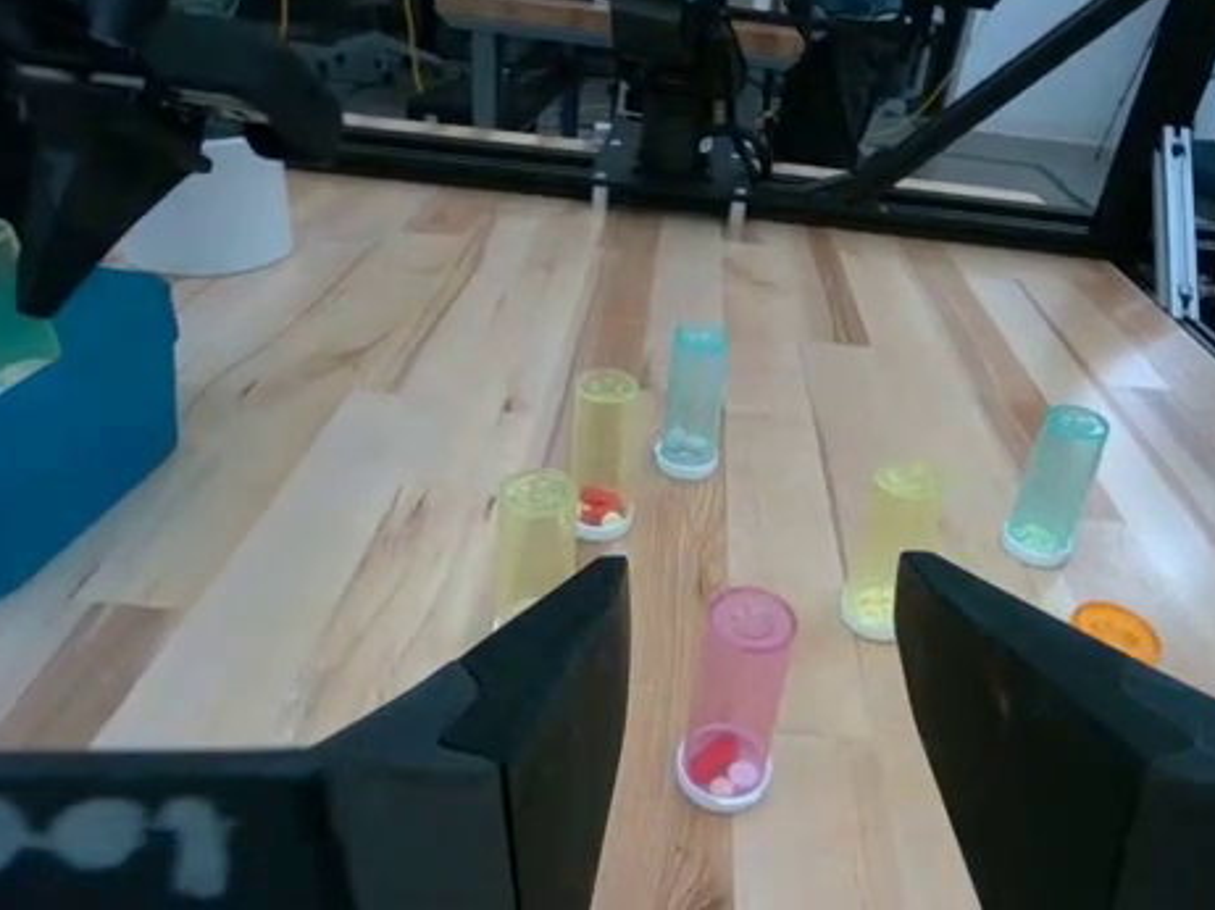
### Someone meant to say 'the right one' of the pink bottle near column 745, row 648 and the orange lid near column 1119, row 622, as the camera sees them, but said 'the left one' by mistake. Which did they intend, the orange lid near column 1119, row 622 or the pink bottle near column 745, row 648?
The orange lid.

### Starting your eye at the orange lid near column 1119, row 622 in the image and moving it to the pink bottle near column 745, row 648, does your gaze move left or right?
Left.

